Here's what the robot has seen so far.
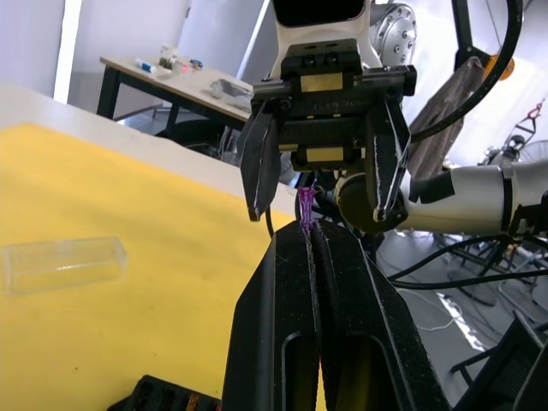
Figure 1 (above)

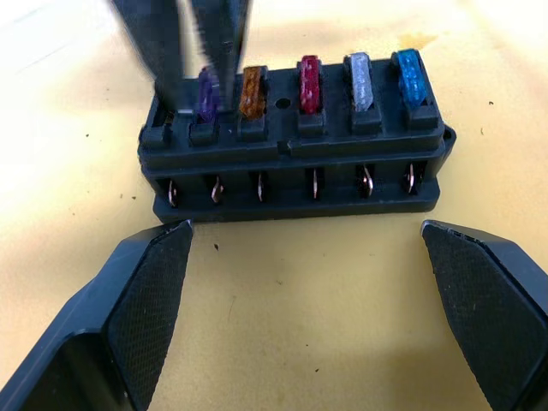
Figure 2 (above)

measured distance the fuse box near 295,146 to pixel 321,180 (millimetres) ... 15
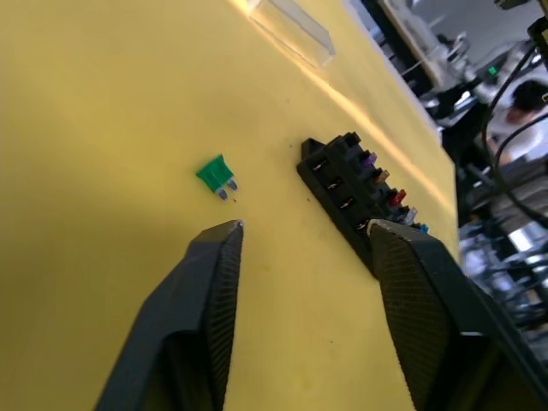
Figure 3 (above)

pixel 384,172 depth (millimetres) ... 221
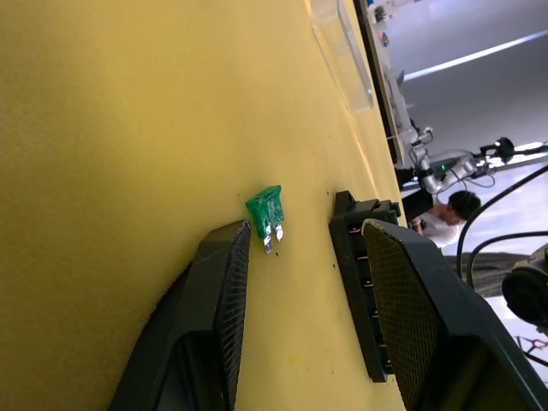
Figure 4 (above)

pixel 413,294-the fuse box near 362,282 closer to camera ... pixel 413,294
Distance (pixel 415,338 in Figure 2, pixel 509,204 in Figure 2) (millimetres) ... 55
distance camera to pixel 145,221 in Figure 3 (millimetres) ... 130
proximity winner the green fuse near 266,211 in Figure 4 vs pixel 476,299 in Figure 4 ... pixel 476,299 in Figure 4
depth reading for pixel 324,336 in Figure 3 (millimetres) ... 159
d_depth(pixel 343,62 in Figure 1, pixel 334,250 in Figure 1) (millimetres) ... 81
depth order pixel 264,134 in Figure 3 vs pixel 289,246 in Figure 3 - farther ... pixel 264,134 in Figure 3
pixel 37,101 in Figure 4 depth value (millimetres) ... 60
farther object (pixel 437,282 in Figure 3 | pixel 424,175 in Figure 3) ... pixel 424,175 in Figure 3
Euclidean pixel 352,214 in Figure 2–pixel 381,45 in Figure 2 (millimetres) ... 94
